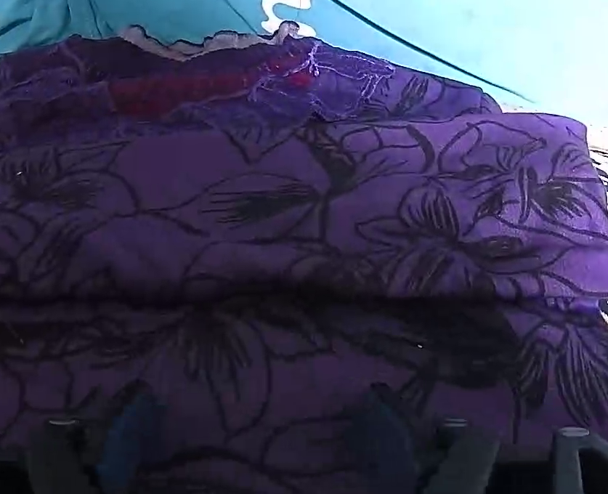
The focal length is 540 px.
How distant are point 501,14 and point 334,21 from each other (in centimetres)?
12.7

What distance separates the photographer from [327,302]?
7.53 inches

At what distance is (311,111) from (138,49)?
0.130m

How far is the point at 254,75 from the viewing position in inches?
13.06

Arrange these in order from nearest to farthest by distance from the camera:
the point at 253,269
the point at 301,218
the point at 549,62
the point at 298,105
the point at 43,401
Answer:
the point at 43,401
the point at 253,269
the point at 301,218
the point at 298,105
the point at 549,62

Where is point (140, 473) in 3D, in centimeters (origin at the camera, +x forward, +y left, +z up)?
(13.3, 4.4, -6.1)

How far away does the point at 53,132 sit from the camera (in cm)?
27.4

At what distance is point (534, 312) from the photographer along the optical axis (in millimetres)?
180

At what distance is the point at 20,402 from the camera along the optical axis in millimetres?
145

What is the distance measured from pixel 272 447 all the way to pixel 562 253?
0.124 m

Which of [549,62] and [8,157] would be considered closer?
[8,157]

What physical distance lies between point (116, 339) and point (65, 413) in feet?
0.110

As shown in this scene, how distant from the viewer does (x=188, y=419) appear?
150 mm

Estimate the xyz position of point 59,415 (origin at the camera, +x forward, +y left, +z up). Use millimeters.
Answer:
(144, 72, -50)

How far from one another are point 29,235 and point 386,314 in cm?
13.4

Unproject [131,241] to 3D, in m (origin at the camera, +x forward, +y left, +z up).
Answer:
(0.185, 0.061, 0.002)

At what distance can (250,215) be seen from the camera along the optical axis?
22.0cm

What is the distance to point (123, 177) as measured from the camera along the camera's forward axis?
9.31 inches

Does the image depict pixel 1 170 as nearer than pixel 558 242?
No

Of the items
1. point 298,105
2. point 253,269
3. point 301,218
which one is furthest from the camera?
point 298,105

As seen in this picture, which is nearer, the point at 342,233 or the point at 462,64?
the point at 342,233

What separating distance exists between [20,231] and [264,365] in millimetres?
105

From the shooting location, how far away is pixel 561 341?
0.562ft
